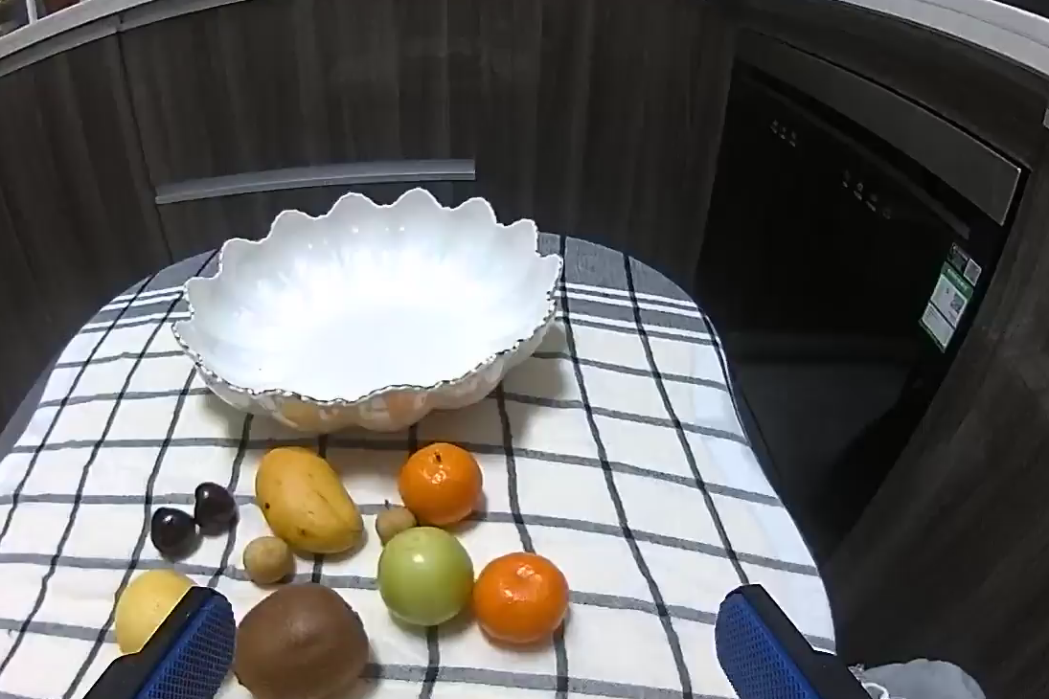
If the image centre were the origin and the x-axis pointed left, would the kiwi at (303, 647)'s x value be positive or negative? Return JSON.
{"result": "positive"}
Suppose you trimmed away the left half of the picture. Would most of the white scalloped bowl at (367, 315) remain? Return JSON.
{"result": "no"}
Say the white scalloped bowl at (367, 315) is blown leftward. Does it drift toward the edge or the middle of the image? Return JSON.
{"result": "the edge"}
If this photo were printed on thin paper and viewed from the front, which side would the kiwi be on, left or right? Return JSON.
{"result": "left"}
